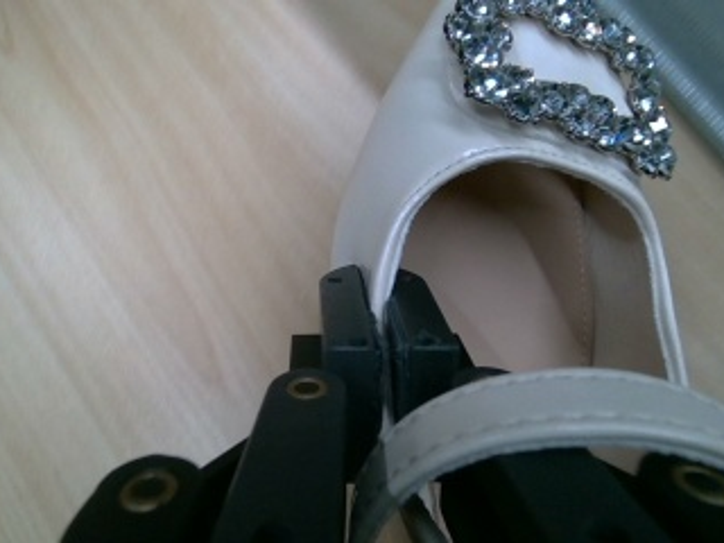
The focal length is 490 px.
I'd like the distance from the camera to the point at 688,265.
It's about 175 mm away.
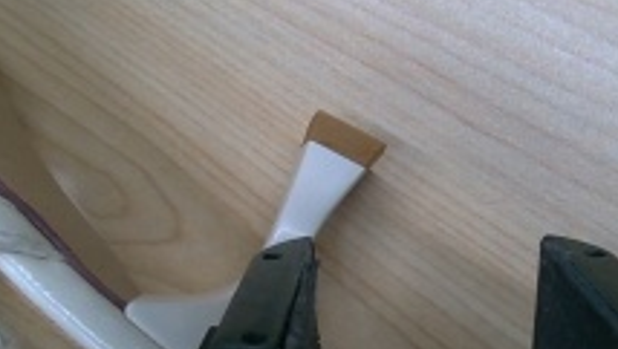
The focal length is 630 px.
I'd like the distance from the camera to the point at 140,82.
It's about 156 mm away.
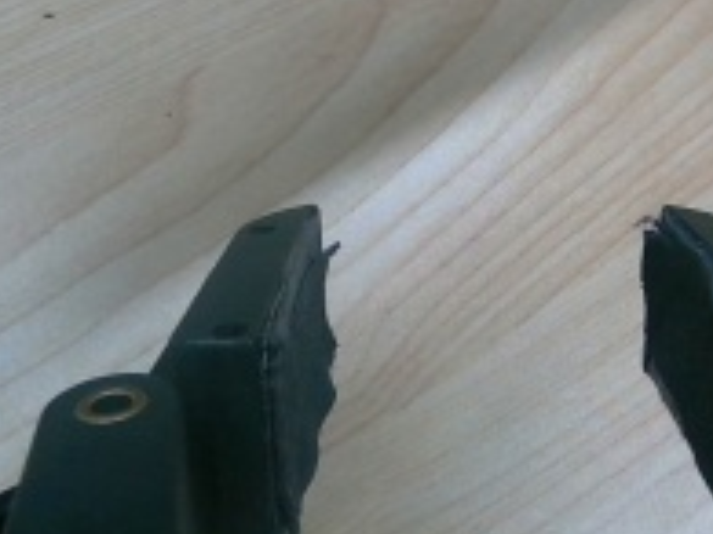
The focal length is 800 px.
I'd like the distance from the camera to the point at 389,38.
It's about 183 mm away.
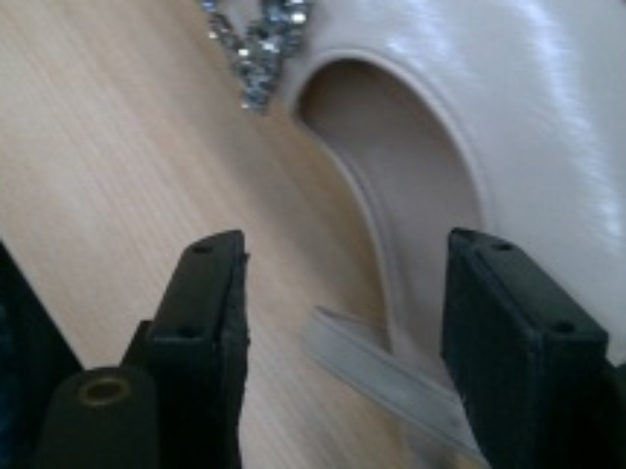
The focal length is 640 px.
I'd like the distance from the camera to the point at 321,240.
It's about 179 mm away.
